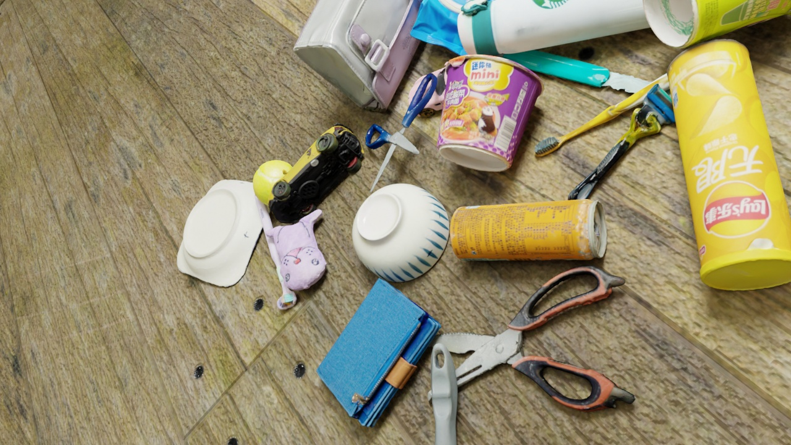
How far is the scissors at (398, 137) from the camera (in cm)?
69.9
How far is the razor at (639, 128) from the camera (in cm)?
57.0
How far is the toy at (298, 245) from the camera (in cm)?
73.2
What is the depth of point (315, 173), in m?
0.733
